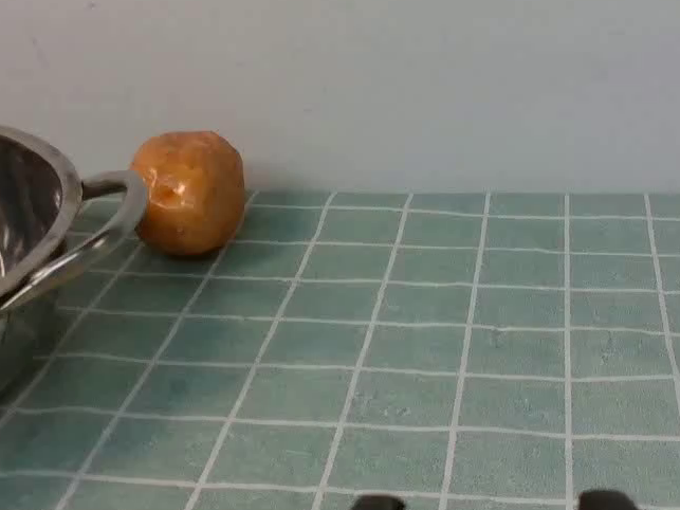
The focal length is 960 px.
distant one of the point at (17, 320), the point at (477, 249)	The point at (477, 249)
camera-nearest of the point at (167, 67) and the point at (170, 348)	The point at (170, 348)
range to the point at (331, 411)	0.41m
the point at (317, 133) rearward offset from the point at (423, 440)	0.21m
